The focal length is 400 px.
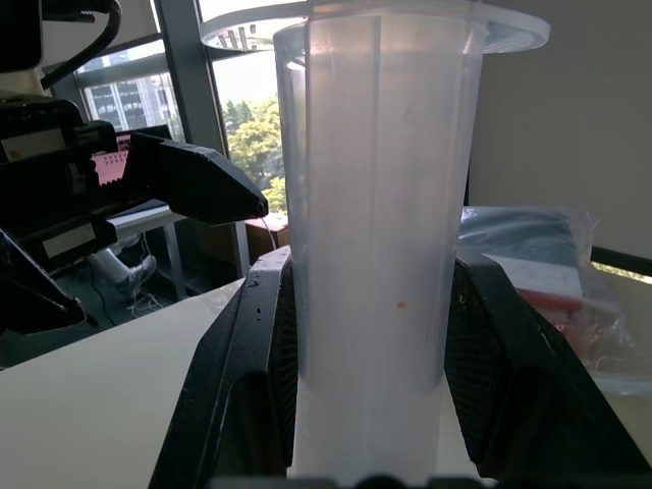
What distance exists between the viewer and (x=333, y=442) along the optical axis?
3.56 inches

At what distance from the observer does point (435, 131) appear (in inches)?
2.70

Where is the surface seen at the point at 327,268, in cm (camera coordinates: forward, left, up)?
(7.7, -0.2, -0.4)

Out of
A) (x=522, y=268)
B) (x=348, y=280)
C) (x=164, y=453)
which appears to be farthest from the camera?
(x=522, y=268)

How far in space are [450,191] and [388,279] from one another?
2.0 centimetres

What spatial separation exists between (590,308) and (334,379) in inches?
15.13

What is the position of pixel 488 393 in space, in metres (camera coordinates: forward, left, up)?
(0.064, -0.027, -0.024)

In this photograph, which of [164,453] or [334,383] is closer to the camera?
[164,453]

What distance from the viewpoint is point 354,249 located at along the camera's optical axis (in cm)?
7.4

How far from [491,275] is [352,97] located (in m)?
0.043

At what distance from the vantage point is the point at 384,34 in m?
0.062

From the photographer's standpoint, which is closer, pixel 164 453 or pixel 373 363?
pixel 164 453

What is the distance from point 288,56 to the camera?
70 mm

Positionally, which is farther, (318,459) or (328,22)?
(318,459)

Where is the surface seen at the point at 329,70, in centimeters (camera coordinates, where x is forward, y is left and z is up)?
(6.6, -0.2, 2.9)

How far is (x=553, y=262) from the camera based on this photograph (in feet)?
1.366

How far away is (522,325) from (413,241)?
0.023m

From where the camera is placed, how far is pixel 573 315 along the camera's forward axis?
0.368 metres

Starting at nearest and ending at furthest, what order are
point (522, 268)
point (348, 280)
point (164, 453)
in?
1. point (164, 453)
2. point (348, 280)
3. point (522, 268)

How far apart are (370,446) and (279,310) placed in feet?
0.135

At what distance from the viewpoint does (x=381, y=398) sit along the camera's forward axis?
86 mm

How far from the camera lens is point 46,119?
0.143 metres

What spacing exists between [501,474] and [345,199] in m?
0.053
